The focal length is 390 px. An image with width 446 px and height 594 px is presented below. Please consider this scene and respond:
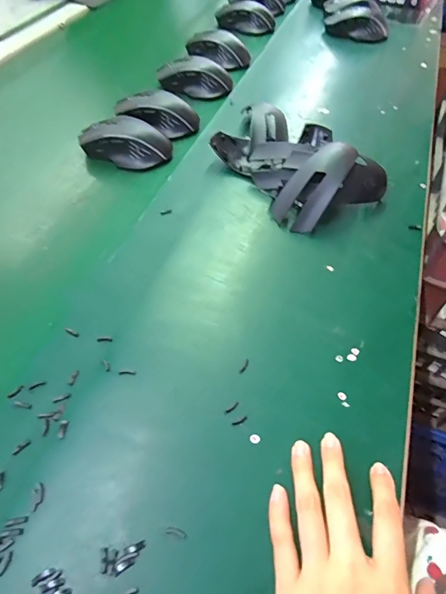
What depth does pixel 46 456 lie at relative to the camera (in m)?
0.27

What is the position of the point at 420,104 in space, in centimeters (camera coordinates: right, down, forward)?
(30.1, -29.4, 59.4)

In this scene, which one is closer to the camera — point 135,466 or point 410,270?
point 135,466

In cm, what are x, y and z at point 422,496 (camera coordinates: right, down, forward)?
(48.2, 48.1, 91.2)

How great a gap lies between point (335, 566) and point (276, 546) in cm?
3.8

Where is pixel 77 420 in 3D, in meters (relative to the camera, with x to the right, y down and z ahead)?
(-0.109, 0.093, 0.290)

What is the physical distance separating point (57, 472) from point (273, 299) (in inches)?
8.71

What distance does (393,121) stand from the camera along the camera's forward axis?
22.33 inches

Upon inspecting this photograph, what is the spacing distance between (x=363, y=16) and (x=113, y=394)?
2.613ft

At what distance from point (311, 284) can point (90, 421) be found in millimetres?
229

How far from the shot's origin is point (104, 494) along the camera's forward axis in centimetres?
25.8

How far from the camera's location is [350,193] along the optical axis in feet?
1.40

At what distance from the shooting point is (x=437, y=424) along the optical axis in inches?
24.84

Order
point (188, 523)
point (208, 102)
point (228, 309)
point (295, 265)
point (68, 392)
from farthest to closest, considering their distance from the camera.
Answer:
1. point (208, 102)
2. point (295, 265)
3. point (228, 309)
4. point (68, 392)
5. point (188, 523)

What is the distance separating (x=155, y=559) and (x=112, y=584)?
0.03 meters

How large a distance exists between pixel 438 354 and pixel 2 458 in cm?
49.2

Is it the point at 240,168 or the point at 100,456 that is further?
the point at 240,168

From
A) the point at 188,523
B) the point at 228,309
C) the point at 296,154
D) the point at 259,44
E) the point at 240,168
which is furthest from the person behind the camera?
the point at 259,44

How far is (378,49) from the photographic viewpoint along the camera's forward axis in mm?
710

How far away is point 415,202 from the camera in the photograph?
45.5 centimetres

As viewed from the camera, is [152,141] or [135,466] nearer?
[135,466]

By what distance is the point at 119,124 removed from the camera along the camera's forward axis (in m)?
0.48

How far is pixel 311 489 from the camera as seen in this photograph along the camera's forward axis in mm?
245
